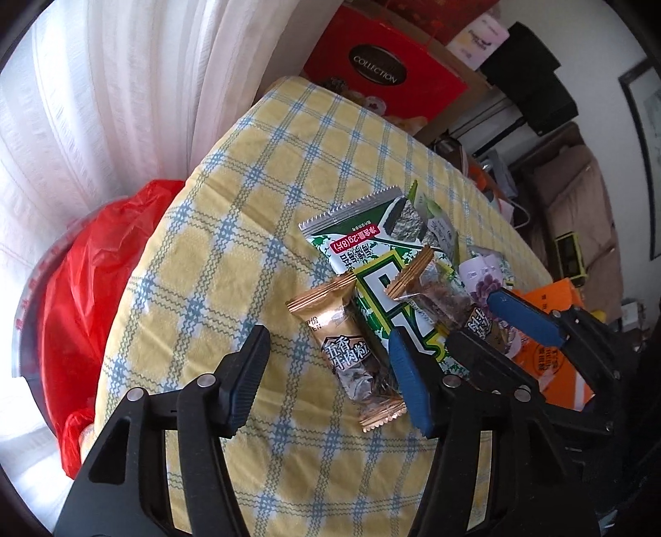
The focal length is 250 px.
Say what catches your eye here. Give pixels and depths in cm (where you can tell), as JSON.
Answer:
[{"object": "red plastic bag", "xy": [87, 273]}, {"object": "yellow checked tablecloth", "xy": [256, 231], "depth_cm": 13.6}, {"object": "gold packet", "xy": [347, 347], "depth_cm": 11.7}, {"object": "seaweed packet", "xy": [372, 256], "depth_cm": 14.5}]

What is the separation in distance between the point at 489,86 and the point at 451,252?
1.754ft

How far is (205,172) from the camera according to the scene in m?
0.137

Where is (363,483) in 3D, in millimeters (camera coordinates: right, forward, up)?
(21, 110, -130)

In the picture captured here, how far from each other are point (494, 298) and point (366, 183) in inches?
4.96

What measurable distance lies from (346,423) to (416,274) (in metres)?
0.092

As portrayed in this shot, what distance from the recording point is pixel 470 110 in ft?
2.412

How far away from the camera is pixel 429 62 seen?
1.064 feet

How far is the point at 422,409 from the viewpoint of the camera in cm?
6.6

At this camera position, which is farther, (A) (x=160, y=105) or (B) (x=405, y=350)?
(A) (x=160, y=105)

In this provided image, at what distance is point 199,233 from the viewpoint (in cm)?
12.4

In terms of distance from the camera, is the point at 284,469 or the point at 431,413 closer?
the point at 431,413

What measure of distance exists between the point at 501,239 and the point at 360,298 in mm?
258

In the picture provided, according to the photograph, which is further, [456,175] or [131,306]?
[456,175]

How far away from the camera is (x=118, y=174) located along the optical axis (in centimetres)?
22.7

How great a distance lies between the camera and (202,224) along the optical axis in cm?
12.6

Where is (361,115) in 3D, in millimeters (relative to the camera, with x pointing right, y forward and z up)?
(33, 220, 149)

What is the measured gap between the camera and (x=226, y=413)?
6.3 centimetres
